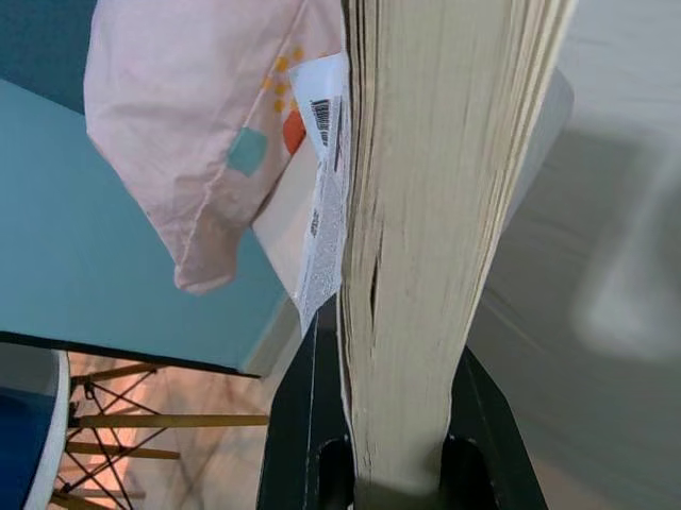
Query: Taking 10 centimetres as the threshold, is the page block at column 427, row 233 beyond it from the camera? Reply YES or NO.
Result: NO
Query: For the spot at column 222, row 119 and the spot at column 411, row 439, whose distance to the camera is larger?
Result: The spot at column 222, row 119
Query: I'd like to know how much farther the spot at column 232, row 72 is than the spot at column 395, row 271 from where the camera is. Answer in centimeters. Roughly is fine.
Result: ~26 centimetres
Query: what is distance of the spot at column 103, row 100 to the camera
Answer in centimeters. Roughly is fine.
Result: ~33 centimetres
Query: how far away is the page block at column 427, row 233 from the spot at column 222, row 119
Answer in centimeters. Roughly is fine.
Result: ~32 centimetres
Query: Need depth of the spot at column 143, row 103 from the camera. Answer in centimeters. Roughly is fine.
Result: ~32 centimetres
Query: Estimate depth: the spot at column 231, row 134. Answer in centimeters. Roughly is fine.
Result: ~36 centimetres
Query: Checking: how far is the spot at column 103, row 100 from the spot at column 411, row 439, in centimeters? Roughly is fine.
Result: ~35 centimetres
